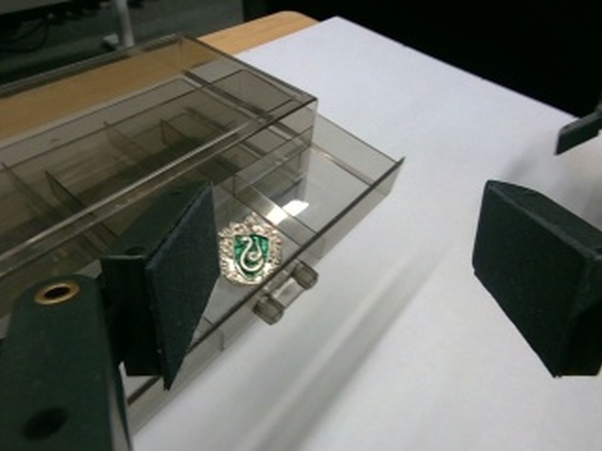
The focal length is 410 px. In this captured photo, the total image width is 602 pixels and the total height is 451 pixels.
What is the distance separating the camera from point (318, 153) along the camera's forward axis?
11.20 inches

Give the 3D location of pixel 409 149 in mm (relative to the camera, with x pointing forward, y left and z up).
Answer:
(428, -115, 81)

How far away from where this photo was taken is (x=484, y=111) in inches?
19.71

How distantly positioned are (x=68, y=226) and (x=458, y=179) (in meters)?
0.342

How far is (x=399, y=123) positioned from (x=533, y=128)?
0.172 meters

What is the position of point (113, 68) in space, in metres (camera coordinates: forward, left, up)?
(0.278, 0.125, 0.105)

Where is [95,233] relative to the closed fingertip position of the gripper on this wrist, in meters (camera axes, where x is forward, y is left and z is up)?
(0.077, 0.101, -0.008)

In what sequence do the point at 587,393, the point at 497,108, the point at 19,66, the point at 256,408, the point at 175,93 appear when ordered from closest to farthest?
the point at 256,408, the point at 587,393, the point at 175,93, the point at 497,108, the point at 19,66

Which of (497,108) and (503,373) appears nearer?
(503,373)

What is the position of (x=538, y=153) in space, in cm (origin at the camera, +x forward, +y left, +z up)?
(44.8, -26.9, 8.2)

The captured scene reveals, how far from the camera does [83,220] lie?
181 millimetres

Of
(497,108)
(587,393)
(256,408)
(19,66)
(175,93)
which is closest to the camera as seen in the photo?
(256,408)

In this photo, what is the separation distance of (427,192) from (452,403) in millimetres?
198

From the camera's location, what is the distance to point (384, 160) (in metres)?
0.246

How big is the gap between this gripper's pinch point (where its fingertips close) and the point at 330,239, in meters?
0.109

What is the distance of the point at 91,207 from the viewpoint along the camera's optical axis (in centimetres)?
18.7

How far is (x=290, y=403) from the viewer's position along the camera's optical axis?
23.8 centimetres

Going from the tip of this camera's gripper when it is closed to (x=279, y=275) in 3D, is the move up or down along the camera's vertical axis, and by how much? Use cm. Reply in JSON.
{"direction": "down", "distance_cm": 2.7}

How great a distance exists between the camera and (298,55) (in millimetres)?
554

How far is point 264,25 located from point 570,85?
530 millimetres

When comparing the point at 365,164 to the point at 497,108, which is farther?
the point at 497,108

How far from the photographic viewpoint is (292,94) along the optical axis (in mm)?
268

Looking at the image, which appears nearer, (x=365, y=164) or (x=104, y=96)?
(x=365, y=164)

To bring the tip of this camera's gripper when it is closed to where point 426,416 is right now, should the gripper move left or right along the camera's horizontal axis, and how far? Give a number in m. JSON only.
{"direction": "right", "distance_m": 0.065}

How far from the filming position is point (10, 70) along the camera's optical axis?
1.510m

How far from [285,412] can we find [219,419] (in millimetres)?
37

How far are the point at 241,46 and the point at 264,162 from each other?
1.378ft
